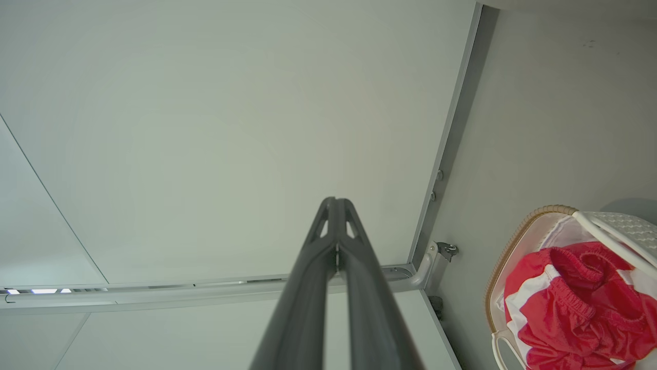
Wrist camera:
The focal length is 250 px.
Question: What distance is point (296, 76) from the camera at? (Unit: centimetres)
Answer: 65.0

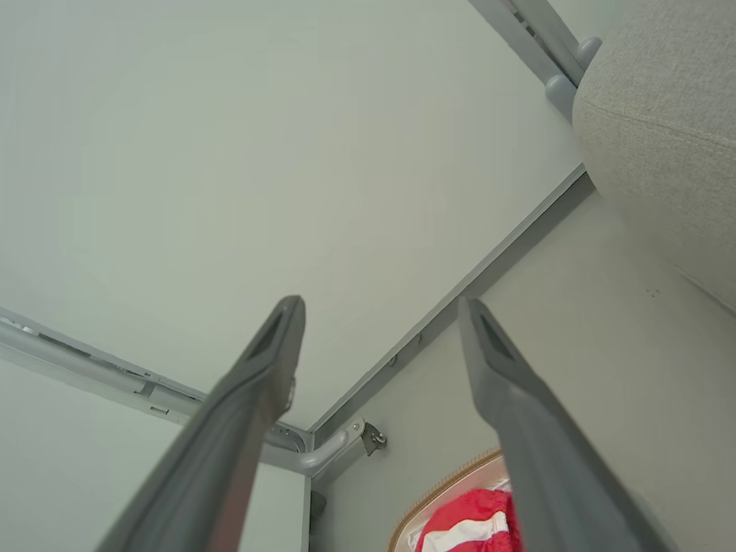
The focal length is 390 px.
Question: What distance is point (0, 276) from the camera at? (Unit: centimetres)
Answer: 76.6

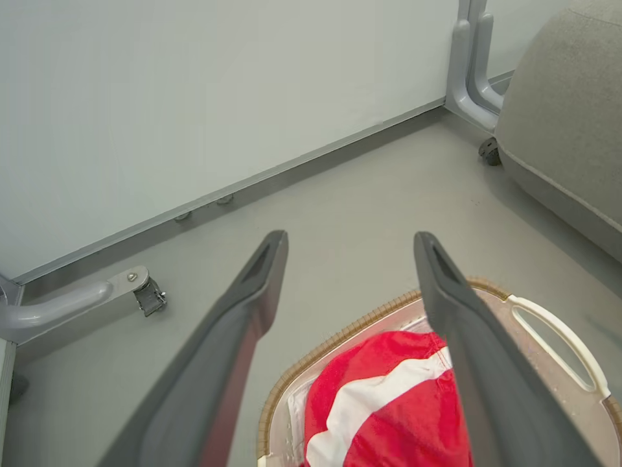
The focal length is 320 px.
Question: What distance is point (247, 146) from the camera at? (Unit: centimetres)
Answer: 64.4

